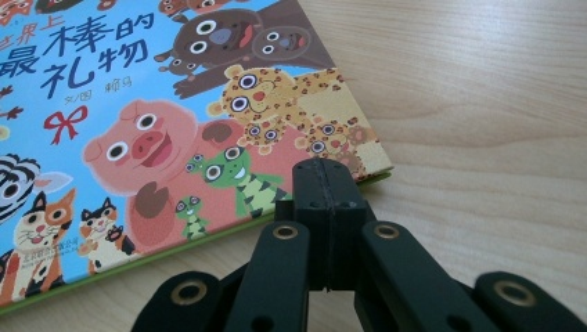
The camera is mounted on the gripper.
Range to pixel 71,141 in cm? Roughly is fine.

Depth: 14cm.

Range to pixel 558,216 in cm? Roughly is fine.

Depth: 11cm.

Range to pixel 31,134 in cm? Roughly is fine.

Depth: 15cm.

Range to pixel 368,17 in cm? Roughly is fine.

Depth: 18cm.

